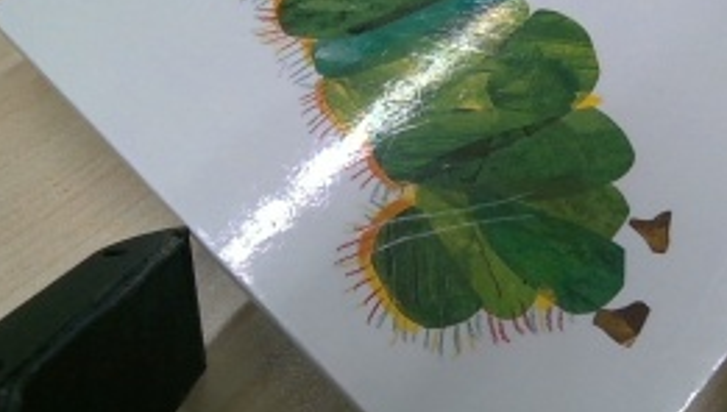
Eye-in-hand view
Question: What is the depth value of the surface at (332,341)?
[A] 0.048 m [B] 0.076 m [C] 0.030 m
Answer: B

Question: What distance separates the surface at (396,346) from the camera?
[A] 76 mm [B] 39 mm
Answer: A

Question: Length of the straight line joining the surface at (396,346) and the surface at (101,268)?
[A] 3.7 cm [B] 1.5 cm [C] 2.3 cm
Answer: A

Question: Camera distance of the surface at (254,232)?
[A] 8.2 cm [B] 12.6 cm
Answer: A

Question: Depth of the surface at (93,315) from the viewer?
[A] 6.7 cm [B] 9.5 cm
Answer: A

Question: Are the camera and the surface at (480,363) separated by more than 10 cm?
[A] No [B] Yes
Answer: A

